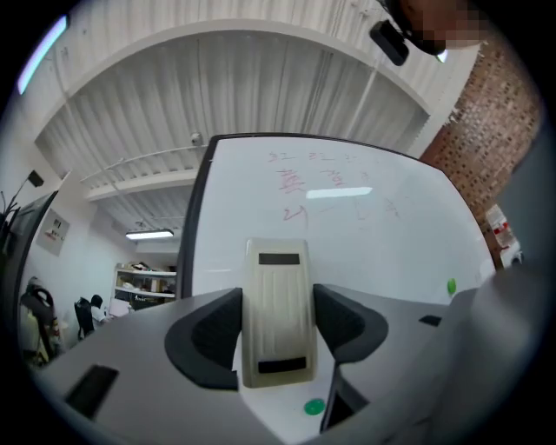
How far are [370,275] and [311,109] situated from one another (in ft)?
5.581

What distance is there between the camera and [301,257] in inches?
4.32

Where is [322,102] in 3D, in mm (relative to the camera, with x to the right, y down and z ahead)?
(505, -1303, 1113)

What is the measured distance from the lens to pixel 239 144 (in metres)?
0.262

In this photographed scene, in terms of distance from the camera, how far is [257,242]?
0.112 meters

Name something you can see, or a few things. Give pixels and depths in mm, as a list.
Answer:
- eraser (278,315): 93 mm

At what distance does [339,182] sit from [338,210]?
68mm

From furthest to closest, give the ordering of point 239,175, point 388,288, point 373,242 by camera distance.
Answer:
point 239,175 > point 373,242 > point 388,288

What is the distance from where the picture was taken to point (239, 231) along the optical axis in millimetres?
149

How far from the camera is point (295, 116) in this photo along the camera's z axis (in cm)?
124.9

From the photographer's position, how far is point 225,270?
0.124 meters

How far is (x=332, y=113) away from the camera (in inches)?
48.34

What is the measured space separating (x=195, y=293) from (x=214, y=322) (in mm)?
62

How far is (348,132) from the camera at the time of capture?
1.310 m

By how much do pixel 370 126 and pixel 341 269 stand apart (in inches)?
86.13

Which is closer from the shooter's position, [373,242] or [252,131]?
[373,242]

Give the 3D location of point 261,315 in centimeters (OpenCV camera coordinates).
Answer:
(-1.3, 7.6, 9.2)

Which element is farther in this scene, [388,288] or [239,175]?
[239,175]
